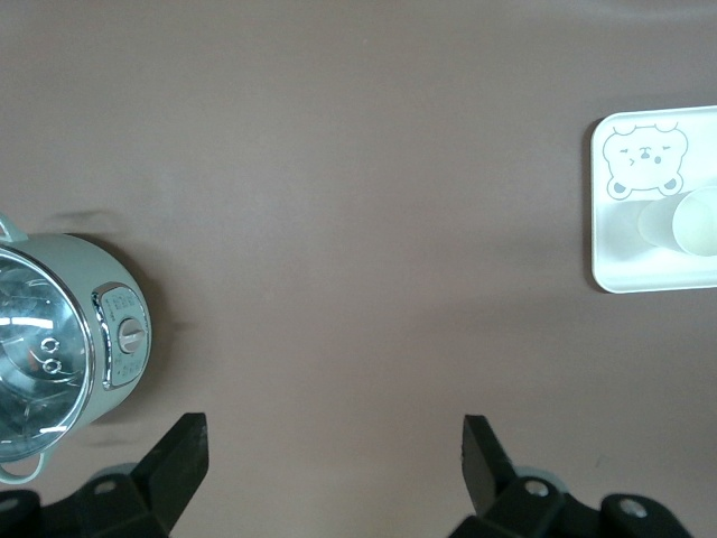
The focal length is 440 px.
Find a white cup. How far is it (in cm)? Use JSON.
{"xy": [678, 223], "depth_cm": 46.2}
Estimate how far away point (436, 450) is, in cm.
58.9
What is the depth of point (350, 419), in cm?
58.9
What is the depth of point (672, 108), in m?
0.530
